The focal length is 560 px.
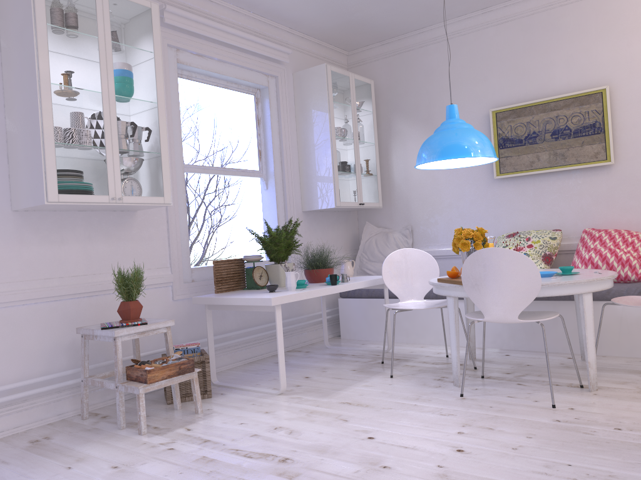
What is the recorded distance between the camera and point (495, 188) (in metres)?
5.07

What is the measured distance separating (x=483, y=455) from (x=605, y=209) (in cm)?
299

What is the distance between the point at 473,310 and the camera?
13.3 ft

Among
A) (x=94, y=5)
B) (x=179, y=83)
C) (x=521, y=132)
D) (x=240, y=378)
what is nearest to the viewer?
(x=94, y=5)

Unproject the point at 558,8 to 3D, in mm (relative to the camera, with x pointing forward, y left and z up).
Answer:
(4689, -2012, 1959)

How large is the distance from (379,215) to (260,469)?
3.81m

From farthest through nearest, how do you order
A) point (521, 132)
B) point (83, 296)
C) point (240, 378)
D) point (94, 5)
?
point (521, 132)
point (240, 378)
point (83, 296)
point (94, 5)

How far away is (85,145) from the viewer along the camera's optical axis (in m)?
3.12

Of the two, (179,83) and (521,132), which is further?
(521,132)

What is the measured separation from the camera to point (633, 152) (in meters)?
4.40

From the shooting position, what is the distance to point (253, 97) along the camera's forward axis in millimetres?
5016

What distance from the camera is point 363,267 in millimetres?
5613

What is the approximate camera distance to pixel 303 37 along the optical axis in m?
5.31

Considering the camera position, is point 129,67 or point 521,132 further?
point 521,132

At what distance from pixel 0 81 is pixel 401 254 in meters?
2.83

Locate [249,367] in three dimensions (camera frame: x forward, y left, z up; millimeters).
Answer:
(4318, 553, -991)

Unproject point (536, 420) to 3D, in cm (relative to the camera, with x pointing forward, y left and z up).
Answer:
(269, -105, -88)

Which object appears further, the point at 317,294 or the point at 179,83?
the point at 179,83

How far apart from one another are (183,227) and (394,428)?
2256 millimetres

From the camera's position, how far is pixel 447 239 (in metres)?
5.38

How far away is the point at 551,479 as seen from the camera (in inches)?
80.8

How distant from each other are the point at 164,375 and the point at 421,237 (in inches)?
128

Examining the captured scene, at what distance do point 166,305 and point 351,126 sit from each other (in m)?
2.47
